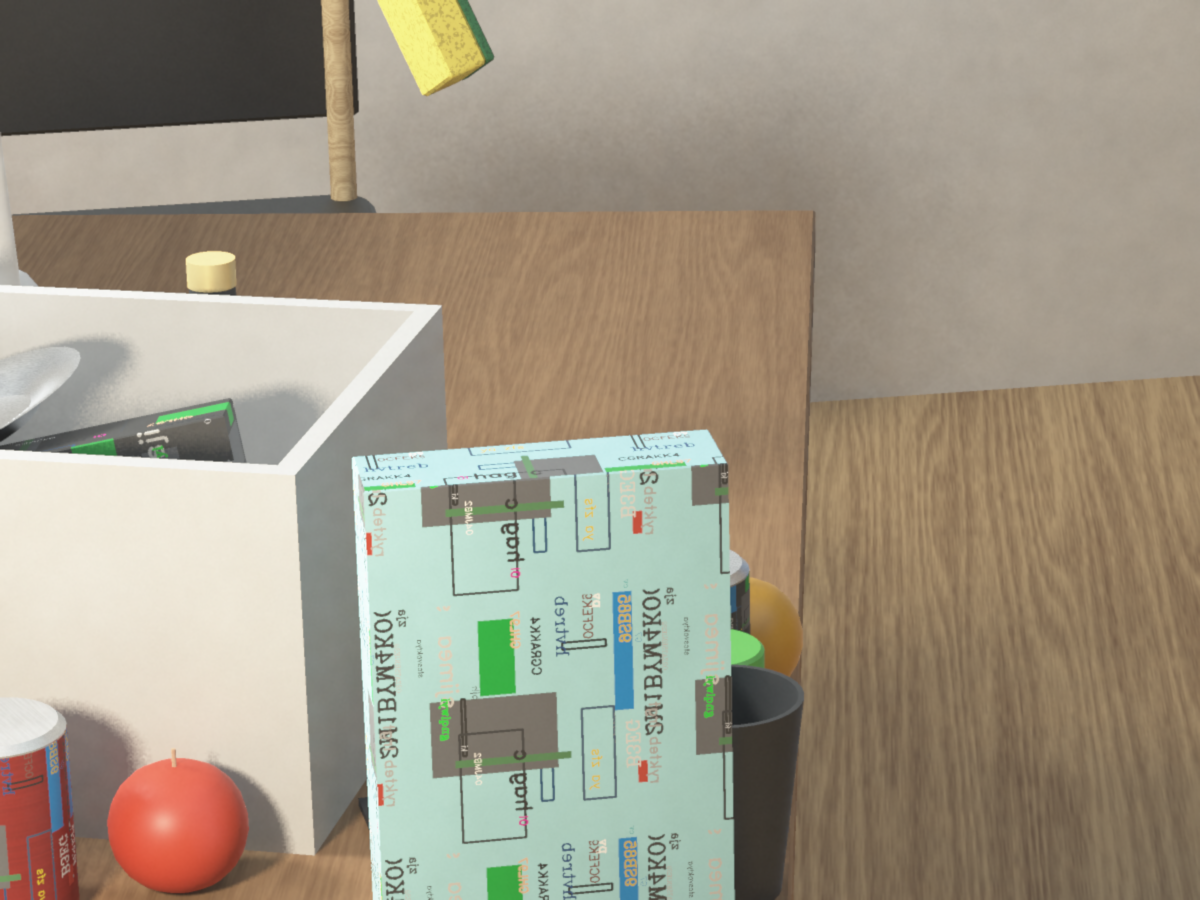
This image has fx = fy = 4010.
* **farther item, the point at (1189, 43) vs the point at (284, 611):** The point at (1189, 43).
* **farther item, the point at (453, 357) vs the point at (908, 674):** The point at (908, 674).
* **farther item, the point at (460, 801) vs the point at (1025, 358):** The point at (1025, 358).
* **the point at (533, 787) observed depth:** 2.0 m.
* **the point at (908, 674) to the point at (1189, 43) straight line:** 1.1 m.
